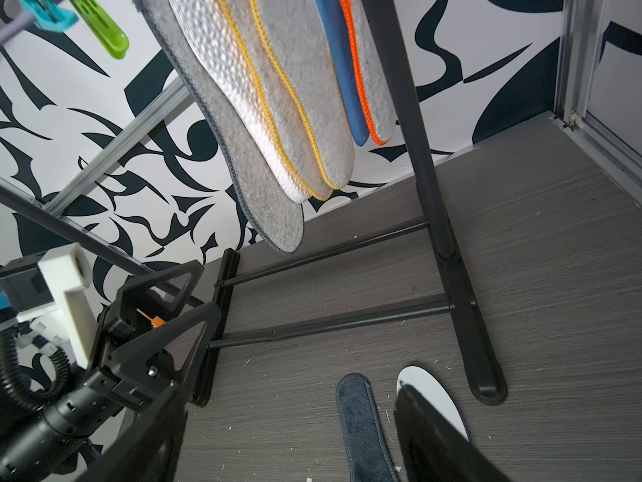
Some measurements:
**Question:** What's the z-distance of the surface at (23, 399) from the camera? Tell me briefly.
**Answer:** It's roughly 18.8 cm from the lens.

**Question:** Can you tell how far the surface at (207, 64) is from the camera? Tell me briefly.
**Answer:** Estimated at 20.1 cm.

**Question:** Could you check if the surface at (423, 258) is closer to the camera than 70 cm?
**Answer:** Yes

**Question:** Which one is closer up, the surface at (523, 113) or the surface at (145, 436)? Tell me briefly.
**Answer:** It's the surface at (145, 436).

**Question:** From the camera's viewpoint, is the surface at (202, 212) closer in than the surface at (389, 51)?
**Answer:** No

